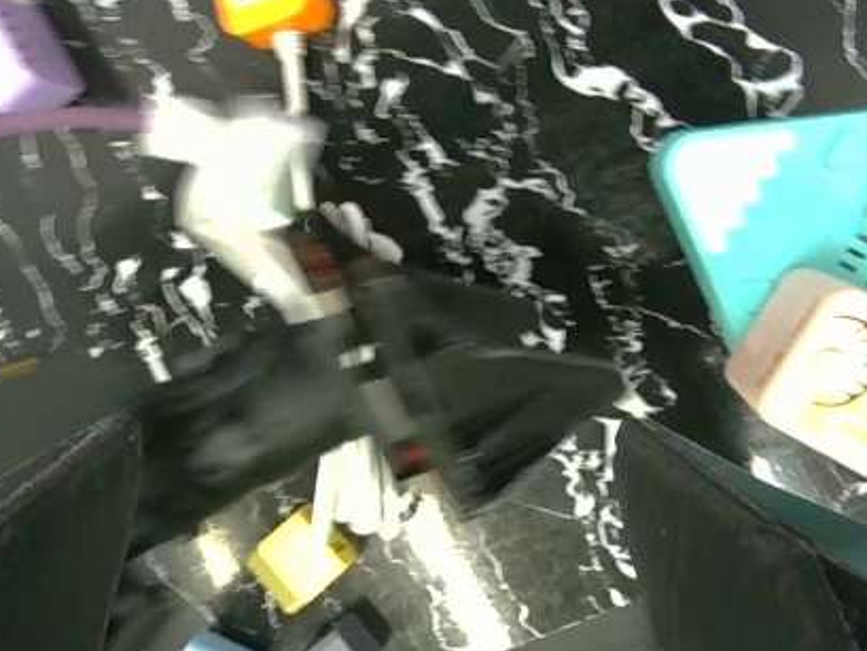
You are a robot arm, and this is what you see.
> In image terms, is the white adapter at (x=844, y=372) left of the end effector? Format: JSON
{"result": false}
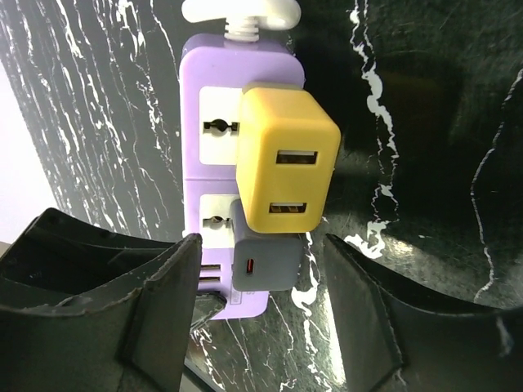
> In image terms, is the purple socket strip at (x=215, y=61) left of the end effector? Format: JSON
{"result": true}
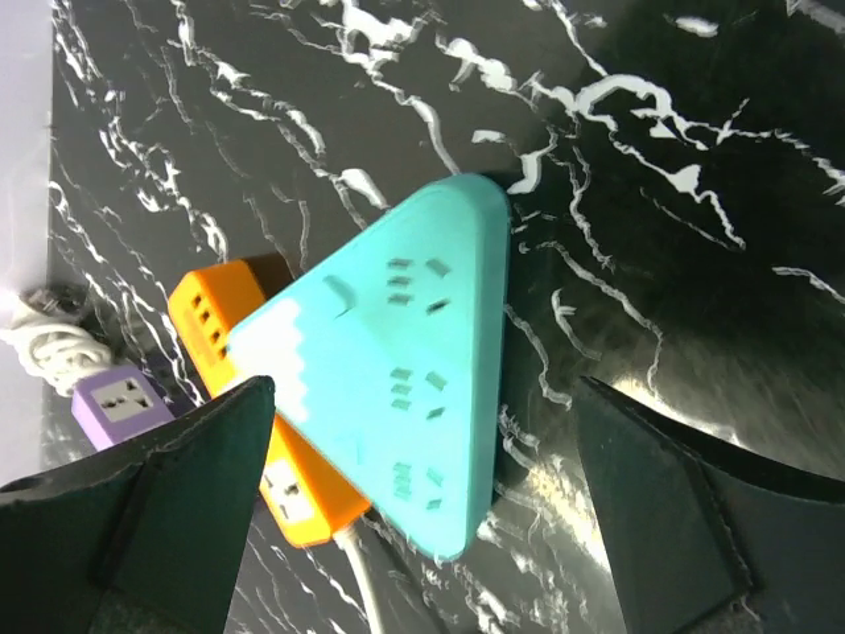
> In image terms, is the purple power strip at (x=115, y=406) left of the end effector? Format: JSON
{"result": true}
